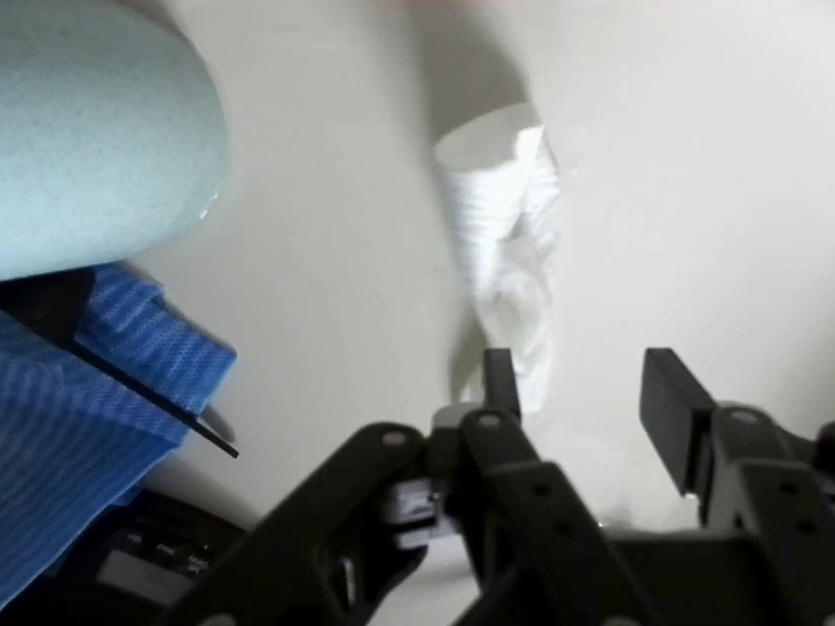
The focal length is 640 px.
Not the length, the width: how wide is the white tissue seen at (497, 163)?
I'd put it at 3.8 centimetres.
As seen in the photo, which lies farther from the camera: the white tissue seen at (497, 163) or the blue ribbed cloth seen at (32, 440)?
I think the blue ribbed cloth.
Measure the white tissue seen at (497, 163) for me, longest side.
Probably 11.7 centimetres.
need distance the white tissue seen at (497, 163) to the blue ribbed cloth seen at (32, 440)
Roughly 22.5 centimetres in a straight line.
